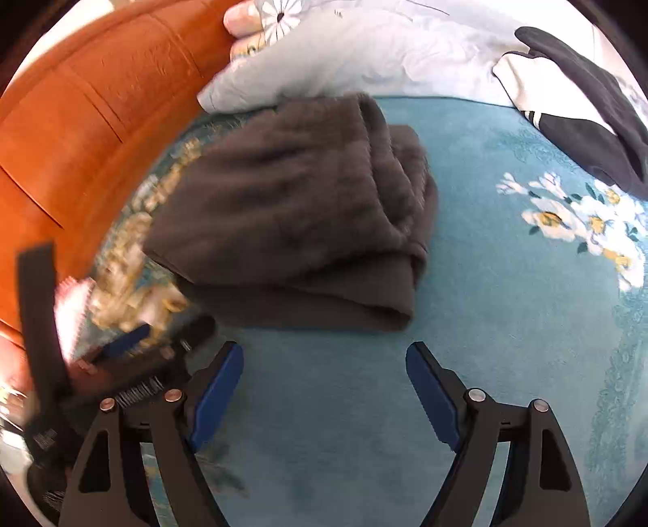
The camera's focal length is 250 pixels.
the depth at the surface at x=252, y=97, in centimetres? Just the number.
34.4

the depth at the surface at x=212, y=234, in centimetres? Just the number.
10.7

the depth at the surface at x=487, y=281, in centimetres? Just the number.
12.4

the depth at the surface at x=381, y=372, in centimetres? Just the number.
12.0

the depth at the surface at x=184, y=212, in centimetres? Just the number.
11.6

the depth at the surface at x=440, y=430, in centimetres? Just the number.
6.4

